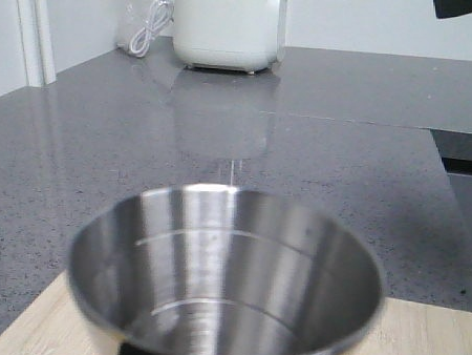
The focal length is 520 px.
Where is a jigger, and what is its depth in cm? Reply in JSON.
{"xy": [216, 293], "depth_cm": 10.1}
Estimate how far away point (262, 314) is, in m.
0.101
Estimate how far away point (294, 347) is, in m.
0.098
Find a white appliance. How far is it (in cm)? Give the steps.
Location: (219, 34)
Edges: (173, 36), (284, 36)
Size in the image = 284 - 173 = 111 px
Real size ≈ 21.3 cm
Distance from the camera = focal length * real size / size in the image = 520 * 21.3 / 111 = 99.8 cm
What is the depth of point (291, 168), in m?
0.588
